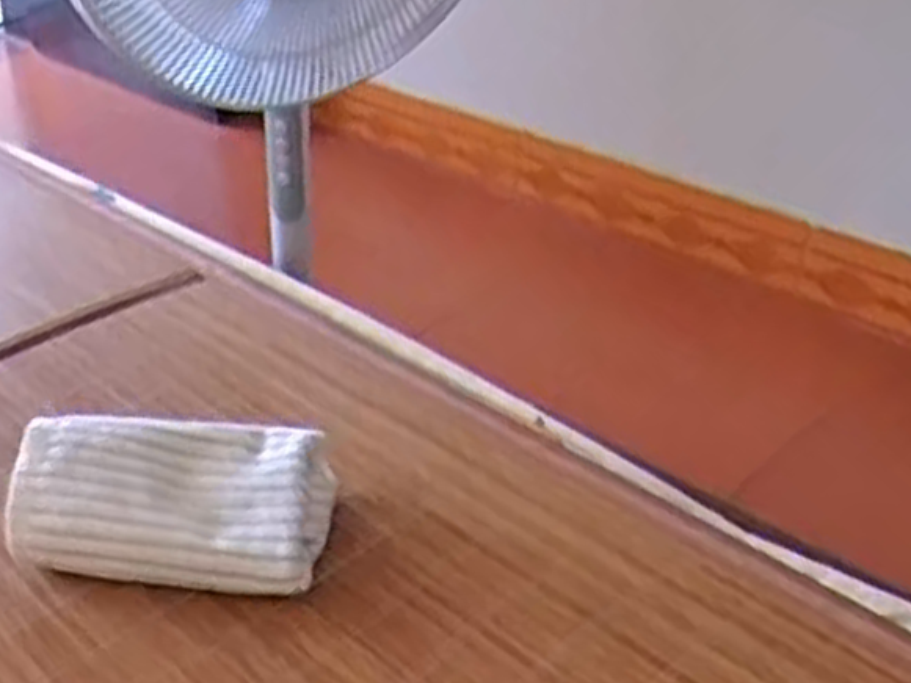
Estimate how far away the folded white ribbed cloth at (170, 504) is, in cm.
78.5
